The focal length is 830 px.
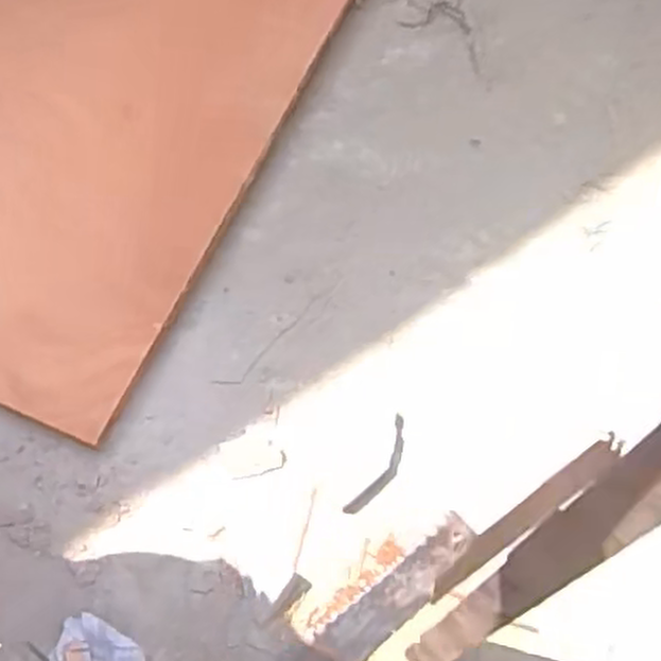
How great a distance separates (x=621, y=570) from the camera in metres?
1.142

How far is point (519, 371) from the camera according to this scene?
1.294m

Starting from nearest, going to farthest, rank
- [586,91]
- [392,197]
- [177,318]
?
[177,318] < [392,197] < [586,91]

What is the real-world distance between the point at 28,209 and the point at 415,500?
0.755 meters

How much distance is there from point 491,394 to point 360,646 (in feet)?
1.386

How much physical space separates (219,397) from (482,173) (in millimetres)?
598

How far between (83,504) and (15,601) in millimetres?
156

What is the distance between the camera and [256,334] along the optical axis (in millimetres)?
1260

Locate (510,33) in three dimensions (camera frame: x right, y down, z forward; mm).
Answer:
(304, -520, 1669)

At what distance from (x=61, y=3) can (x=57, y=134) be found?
0.308m

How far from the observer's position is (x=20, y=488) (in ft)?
3.533

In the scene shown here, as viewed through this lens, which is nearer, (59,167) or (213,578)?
(213,578)

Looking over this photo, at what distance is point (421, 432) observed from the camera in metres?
1.216

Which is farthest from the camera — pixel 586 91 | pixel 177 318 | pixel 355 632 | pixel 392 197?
pixel 586 91

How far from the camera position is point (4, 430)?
3.661ft

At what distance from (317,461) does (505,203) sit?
0.551 meters

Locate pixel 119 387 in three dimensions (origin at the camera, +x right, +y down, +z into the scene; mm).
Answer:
(-302, 83, 1149)

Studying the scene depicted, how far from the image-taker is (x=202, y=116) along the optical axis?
4.743 feet

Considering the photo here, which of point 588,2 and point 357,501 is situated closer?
point 357,501

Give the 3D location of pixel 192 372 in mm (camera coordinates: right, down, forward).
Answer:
(-206, 65, 1209)

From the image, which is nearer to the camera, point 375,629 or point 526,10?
point 375,629

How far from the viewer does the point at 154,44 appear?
1.523 metres

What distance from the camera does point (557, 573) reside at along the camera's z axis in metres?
0.636
